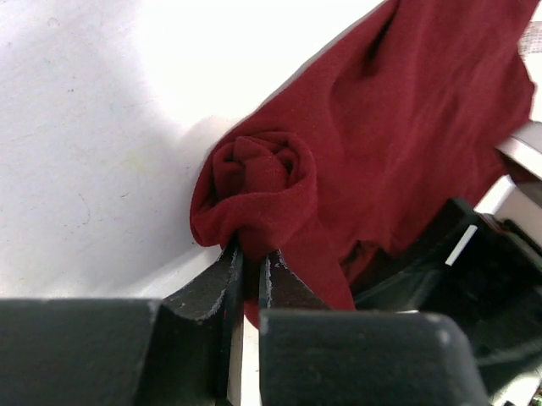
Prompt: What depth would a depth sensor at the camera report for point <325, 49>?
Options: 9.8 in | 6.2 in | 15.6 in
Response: 6.2 in

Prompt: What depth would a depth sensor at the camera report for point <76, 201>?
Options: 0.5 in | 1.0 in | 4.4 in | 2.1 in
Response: 4.4 in

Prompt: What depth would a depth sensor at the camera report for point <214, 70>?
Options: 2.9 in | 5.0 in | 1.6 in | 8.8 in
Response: 5.0 in

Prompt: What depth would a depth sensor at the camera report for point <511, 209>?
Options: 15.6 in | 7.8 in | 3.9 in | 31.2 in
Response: 7.8 in

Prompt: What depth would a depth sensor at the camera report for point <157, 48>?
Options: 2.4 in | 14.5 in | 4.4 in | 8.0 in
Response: 4.4 in

